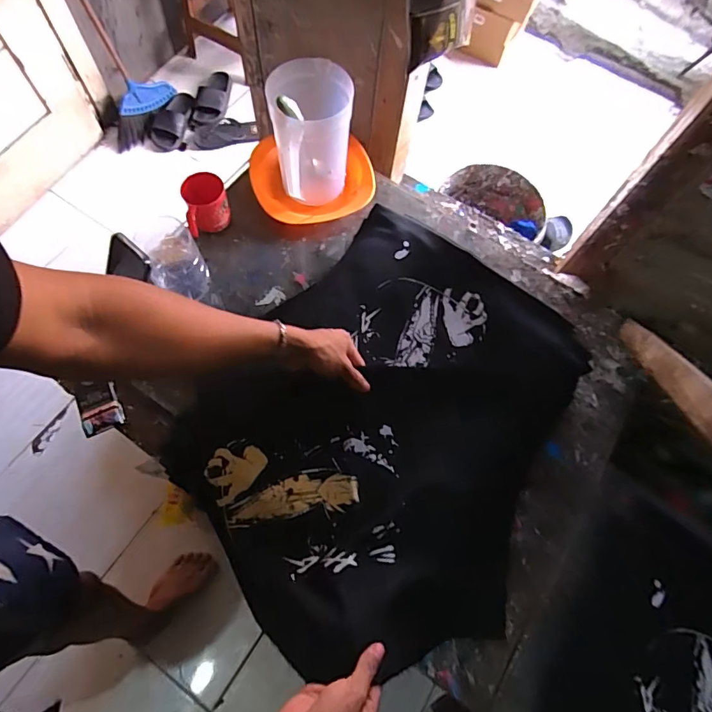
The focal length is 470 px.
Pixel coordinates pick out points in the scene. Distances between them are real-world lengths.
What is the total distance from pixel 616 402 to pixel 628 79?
198.3 centimetres

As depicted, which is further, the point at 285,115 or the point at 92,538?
the point at 92,538

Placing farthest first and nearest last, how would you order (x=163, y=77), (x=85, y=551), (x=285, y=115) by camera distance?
(x=163, y=77) > (x=85, y=551) > (x=285, y=115)

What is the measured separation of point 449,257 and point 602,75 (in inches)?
79.23

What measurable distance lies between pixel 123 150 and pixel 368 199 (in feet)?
4.66

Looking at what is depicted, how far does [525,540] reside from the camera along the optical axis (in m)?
0.71

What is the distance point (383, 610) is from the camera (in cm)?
55.7

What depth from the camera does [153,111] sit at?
5.929 ft

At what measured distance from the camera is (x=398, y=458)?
2.079 feet

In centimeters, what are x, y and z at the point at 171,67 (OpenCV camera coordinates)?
(-80.6, -126.5, 198.1)

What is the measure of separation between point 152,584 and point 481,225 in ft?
3.92

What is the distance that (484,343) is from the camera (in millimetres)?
681

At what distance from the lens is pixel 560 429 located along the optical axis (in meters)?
0.80

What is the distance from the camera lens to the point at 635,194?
71.6cm

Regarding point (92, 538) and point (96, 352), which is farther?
point (92, 538)

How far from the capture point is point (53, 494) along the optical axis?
1.34 metres

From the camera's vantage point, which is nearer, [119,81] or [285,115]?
[285,115]

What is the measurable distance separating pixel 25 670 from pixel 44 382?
0.72 meters

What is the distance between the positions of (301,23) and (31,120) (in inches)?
48.73

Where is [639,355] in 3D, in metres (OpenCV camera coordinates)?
(0.369, -0.003, 0.619)

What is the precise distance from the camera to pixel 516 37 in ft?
6.34

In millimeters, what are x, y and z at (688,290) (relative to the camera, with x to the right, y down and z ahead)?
(569, -114, 807)

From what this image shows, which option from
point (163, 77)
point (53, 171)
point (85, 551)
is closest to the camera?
point (85, 551)
